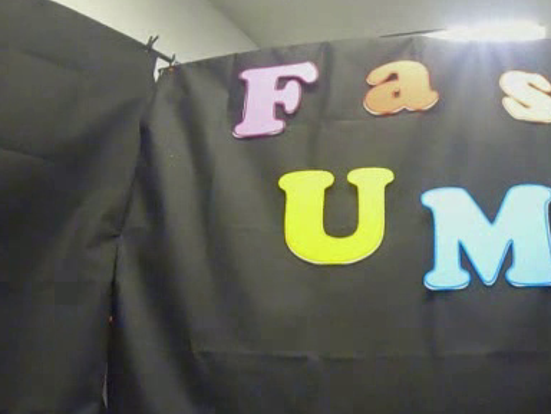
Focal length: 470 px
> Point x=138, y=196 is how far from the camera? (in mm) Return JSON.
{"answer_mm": 1524}
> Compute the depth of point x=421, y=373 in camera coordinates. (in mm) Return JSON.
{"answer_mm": 973}
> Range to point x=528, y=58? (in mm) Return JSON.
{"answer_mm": 1392}
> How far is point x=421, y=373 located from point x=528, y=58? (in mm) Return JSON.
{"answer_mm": 1252}
